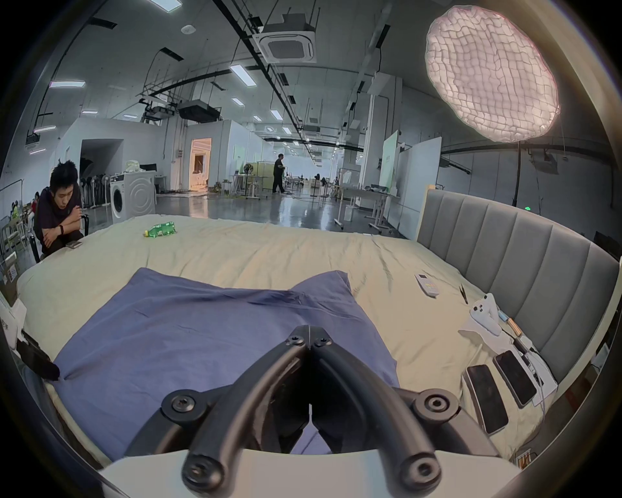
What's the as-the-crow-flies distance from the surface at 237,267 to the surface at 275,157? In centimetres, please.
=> 722.4 centimetres
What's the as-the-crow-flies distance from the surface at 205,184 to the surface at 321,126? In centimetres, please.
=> 532.0 centimetres
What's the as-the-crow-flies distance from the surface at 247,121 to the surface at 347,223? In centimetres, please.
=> 638.4 centimetres
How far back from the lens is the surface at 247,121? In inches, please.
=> 242.1 inches
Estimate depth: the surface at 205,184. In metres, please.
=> 6.347 metres
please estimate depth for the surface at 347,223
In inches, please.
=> 142.6 inches
